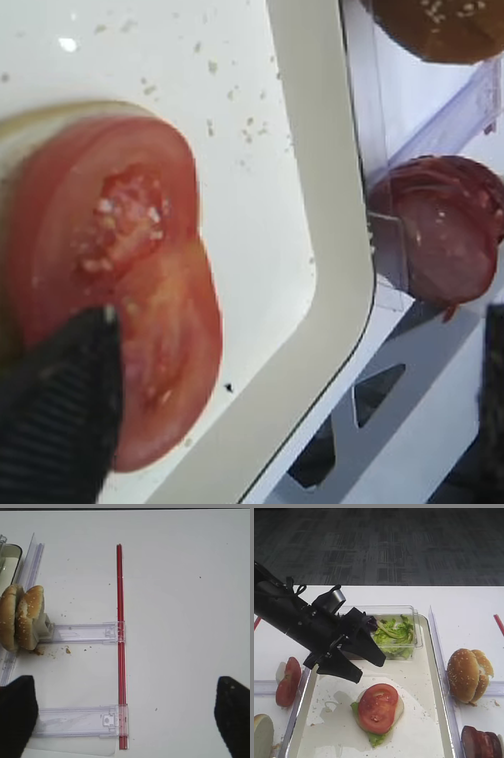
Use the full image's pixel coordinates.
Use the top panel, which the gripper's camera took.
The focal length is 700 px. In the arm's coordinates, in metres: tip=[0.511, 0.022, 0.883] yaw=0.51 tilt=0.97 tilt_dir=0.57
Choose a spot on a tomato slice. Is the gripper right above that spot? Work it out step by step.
Tomato slice: at (110, 270)
Spot straight below the gripper: (62, 270)
Gap right in the image: about 0.013 m
Gap up in the image: about -0.005 m
Image right, in the arm's axes = (cos(yaw), sin(yaw)) = (cos(0.51), sin(0.51)) = (0.873, 0.488)
Image up, in the arm's axes = (-sin(yaw), cos(yaw)) = (-0.488, 0.873)
Move = gap right * image right + gap up * image up = 0.013 * (0.873, 0.488) + (-0.005) * (-0.488, 0.873) = (0.014, 0.002) m
Goal = tip + move = (0.511, 0.022) + (0.014, 0.002) = (0.525, 0.024) m
Distance to move = sqrt(0.014^2 + 0.002^2) = 0.014 m
Lined up (within 0.02 m)? 0.014 < 0.02, so yes
